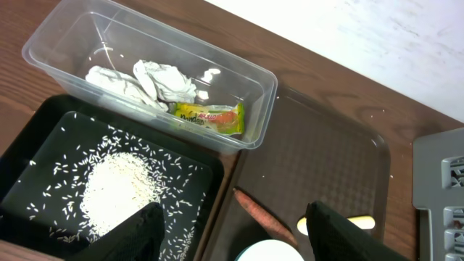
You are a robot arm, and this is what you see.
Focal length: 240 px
1. how far do my fingers have to go to hit the carrot at pixel column 278, row 231, each way
a: 7 cm right, then 23 cm up, then 19 cm forward
b: 7 cm left, then 23 cm down, then 19 cm forward
c: 7 cm left, then 23 cm up, then 19 cm forward
d: 7 cm right, then 23 cm down, then 19 cm forward
d: 7 cm right, then 23 cm down, then 19 cm forward
2. After going 50 cm forward, am I still short of the black tray at pixel column 42, row 143?
a: Yes
b: No
b: No
3. Would the gripper have to move left or right to meet the black tray at pixel column 42, row 143?
a: right
b: left
b: left
